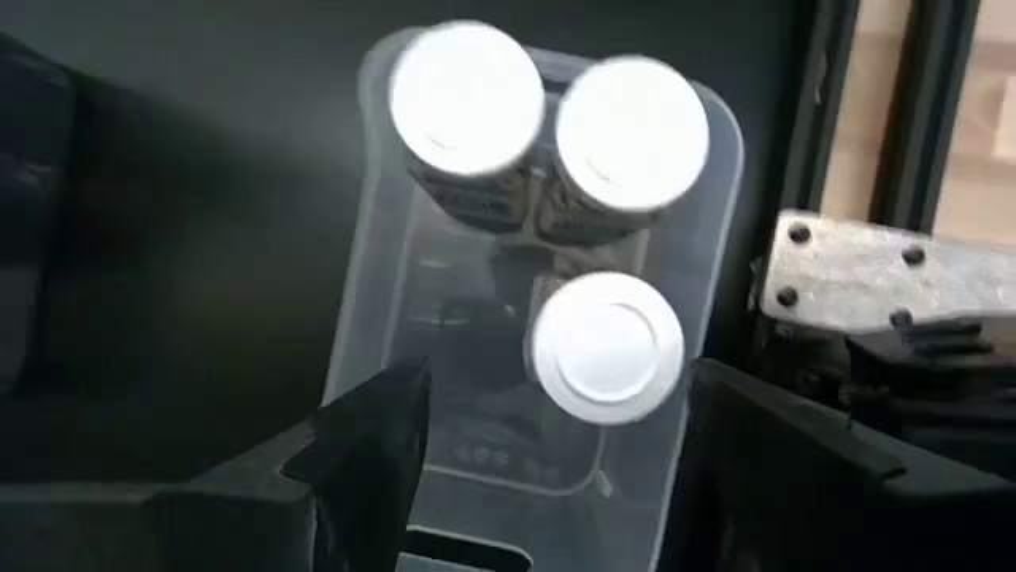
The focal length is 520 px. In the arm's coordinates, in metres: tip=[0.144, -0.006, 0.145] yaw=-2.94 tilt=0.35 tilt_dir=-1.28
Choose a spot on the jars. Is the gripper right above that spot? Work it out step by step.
Jars: at (608, 345)
Where the gripper would land: (557, 351)
Gap right in the picture ≈ 0.015 m
Gap up in the picture ≈ 0.002 m
Picture right, in the arm's axes = (cos(yaw), sin(yaw)) = (cos(-2.94), sin(-2.94)) = (-0.980, -0.200)
Picture up, in the arm's axes = (-sin(yaw), cos(yaw)) = (0.200, -0.980)
Move = gap right * picture right + gap up * picture up = 0.015 * (-0.980, -0.200) + 0.002 * (0.200, -0.980) = (-0.014, -0.005) m
Goal = tip + move = (0.144, -0.006) + (-0.014, -0.005) = (0.130, -0.011) m
Length of the move = sqrt((-0.014)^2 + (-0.005)^2) = 0.015 m
Lined up (within 0.02 m)? 0.015 < 0.02, so yes
